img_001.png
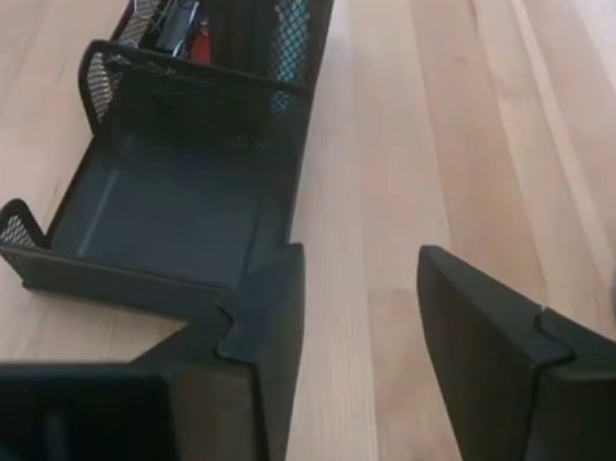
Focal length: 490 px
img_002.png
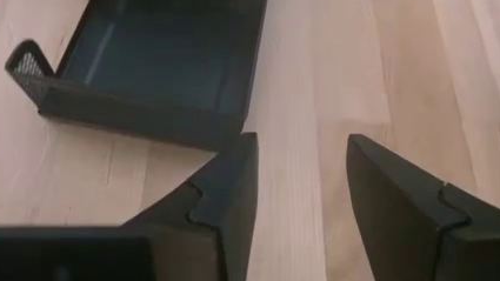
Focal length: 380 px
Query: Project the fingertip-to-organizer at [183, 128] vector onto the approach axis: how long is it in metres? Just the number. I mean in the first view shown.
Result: 0.155
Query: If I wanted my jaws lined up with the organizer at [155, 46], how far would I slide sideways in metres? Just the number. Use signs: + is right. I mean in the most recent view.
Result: -0.076
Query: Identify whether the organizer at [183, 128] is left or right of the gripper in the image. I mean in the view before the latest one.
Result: left
